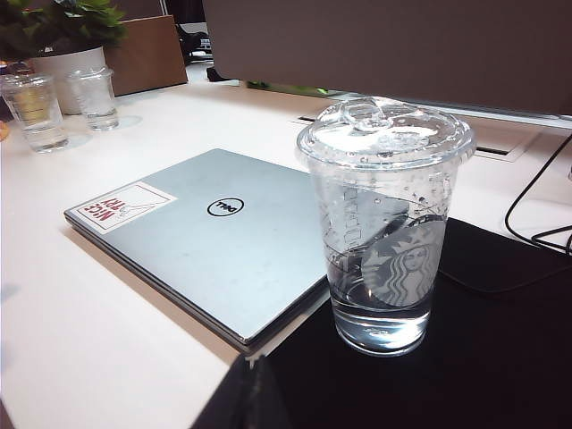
> Please compare the cup at (384,224) and the potted plant at (67,63) and say which is nearer to the camera.
(1) the cup
(2) the potted plant
1
> What's the distance from my viewpoint to pixel (275,40)?
(1) 438 millimetres
(2) 1838 millimetres
(3) 897 millimetres
3
> The cup at (384,224) from the potted plant at (67,63), distance?
(1) 614 millimetres
(2) 923 millimetres
2
> How far is the laptop at (215,232) from pixel (270,353)?
(1) 549 millimetres
(2) 294 millimetres
(3) 157 millimetres
(4) 84 millimetres
3
> Based on this photo, what's the distance between pixel (332,238) and pixel (12,238)?
(1) 295 millimetres
(2) 420 millimetres
(3) 208 millimetres
(4) 146 millimetres
2
> From the camera, how far is pixel (334,179)?
(1) 310 millimetres
(2) 207 millimetres
(3) 138 millimetres
(4) 464 millimetres
2
> distance from camera to the laptop at (215,232)?
(1) 863 millimetres
(2) 403 millimetres
2
